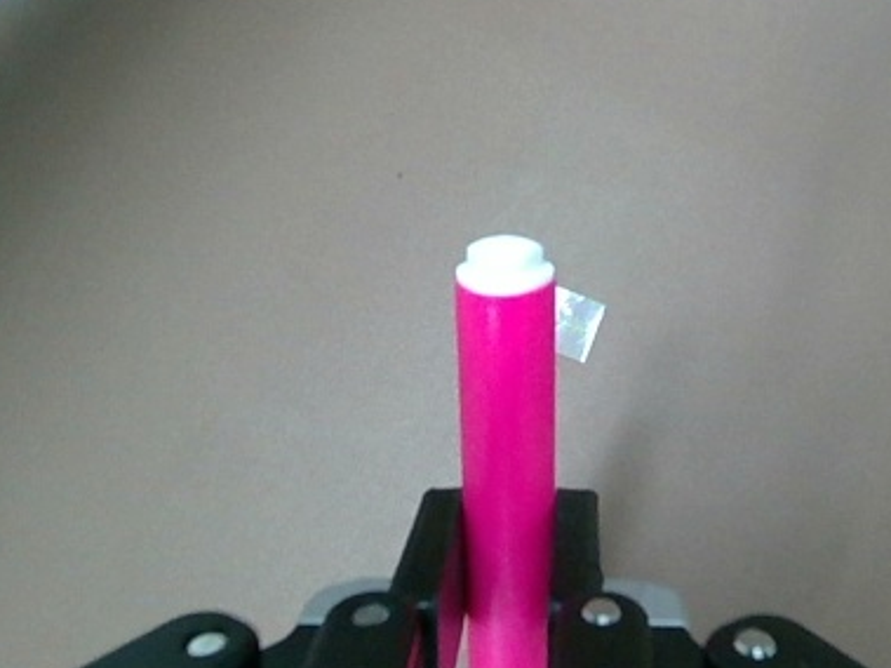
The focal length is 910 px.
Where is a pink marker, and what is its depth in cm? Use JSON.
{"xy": [506, 283], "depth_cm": 12.8}
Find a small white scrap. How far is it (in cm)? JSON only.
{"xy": [581, 314], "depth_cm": 35.0}
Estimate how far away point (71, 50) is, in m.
0.388
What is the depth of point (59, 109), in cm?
37.9
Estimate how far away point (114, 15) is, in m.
0.393
